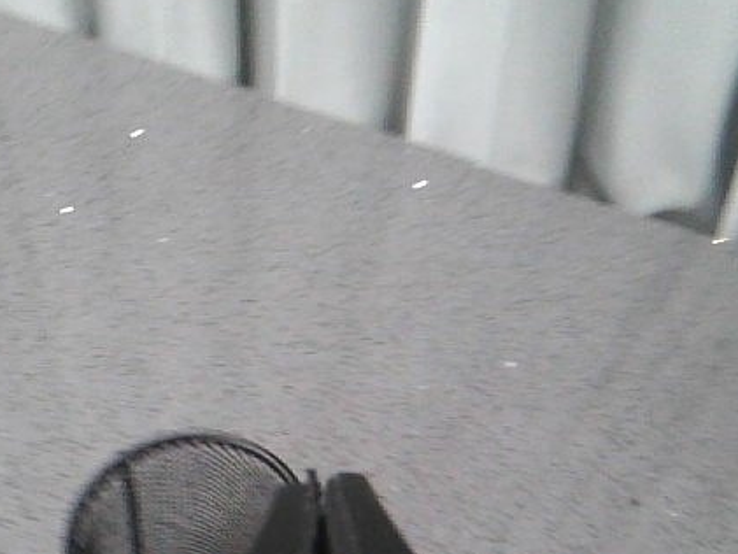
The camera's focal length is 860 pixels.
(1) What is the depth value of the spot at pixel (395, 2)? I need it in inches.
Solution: 26.3 in
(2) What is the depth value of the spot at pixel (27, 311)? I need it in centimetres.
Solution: 50.6 cm
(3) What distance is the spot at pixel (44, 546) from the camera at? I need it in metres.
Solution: 0.393 m
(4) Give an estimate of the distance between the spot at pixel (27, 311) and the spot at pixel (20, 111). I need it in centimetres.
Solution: 22.5 cm
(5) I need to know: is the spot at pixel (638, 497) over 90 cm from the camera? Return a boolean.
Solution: false
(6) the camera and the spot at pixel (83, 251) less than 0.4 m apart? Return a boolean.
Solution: false
